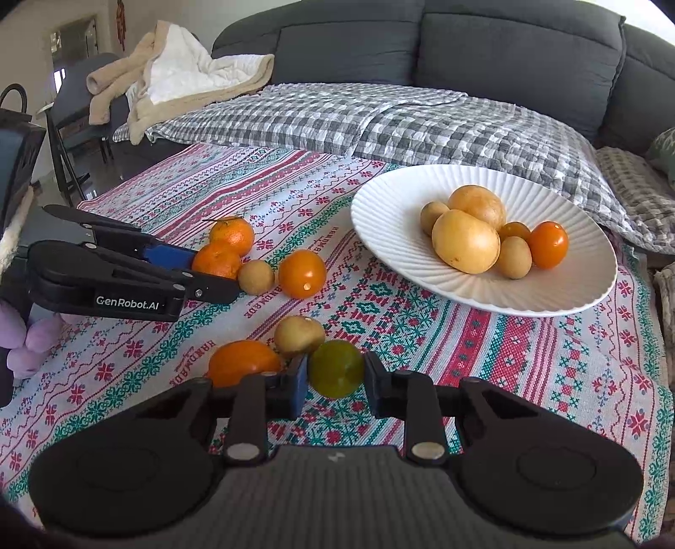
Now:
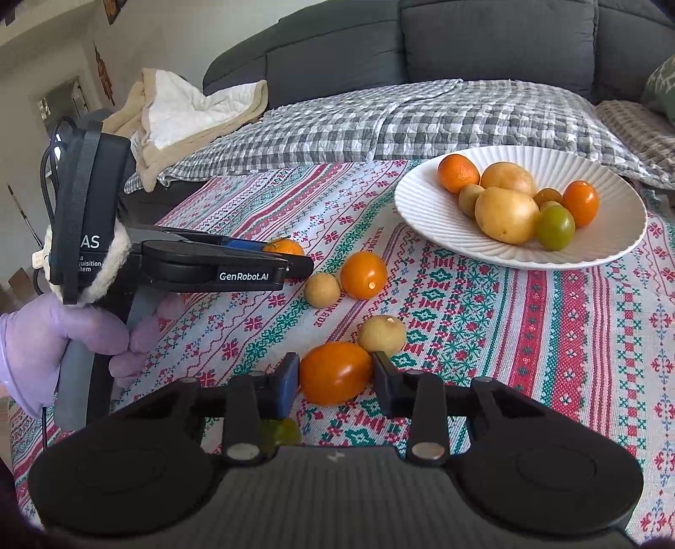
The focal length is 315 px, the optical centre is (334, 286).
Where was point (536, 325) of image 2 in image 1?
[467, 363]
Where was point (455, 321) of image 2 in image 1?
[382, 340]
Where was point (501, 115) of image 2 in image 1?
[492, 137]
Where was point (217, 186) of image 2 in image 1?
[197, 152]
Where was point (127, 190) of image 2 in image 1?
[115, 138]
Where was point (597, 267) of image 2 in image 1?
[550, 318]
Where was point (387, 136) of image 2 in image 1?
[371, 134]
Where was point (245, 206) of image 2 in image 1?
[215, 178]
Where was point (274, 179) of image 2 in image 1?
[251, 156]
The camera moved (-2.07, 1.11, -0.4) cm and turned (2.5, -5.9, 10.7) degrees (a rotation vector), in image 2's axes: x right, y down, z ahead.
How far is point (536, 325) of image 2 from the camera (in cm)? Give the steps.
In image 1: (467, 363)
Lens distortion: too large to triangulate
Depth ~ 15.7 cm
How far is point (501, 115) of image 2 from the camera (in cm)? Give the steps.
In image 1: (492, 137)
Lens distortion: too large to triangulate
Depth ~ 31.7 cm
